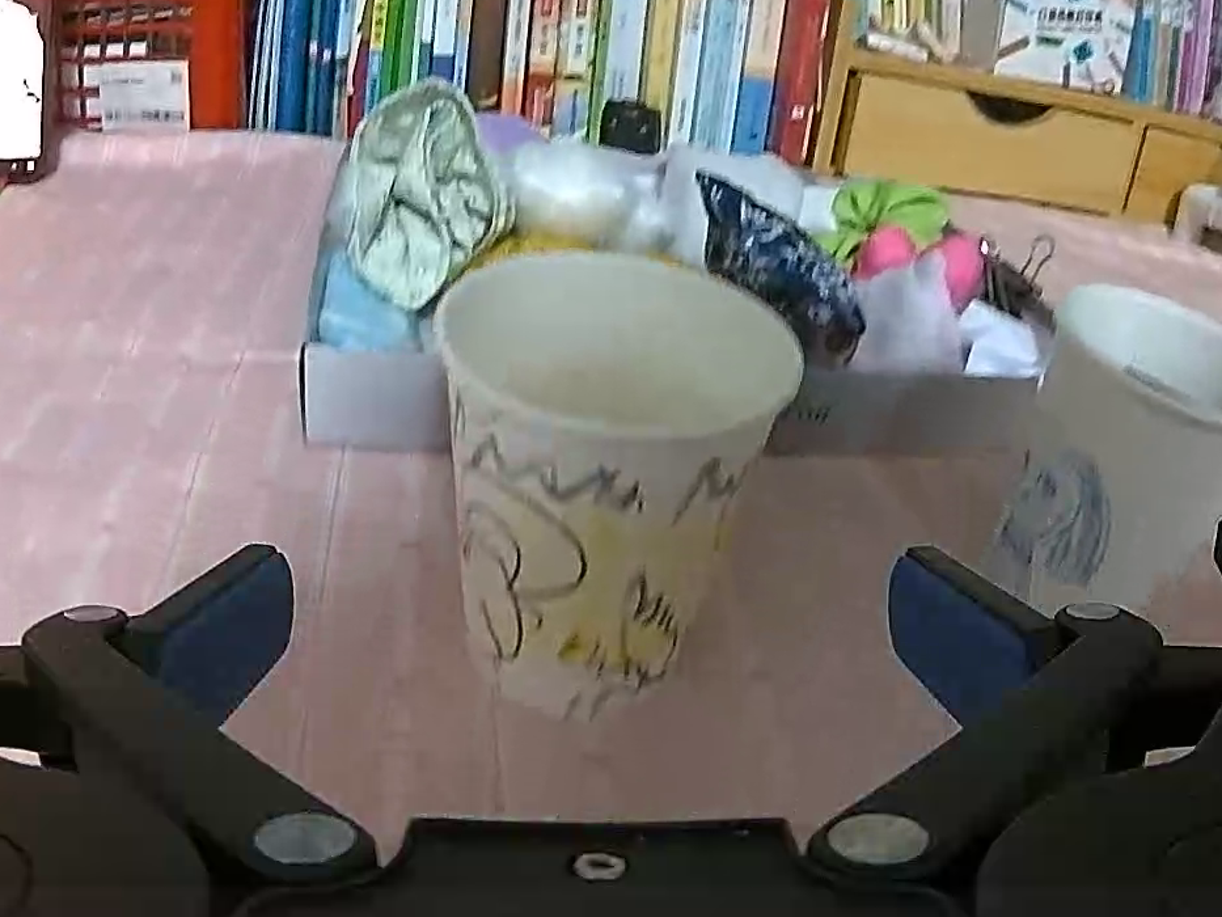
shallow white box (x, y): <368, 392>
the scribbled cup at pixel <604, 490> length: 4 inches.
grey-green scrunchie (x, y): <421, 202>
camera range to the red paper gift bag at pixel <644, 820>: No red paper gift bag in view.
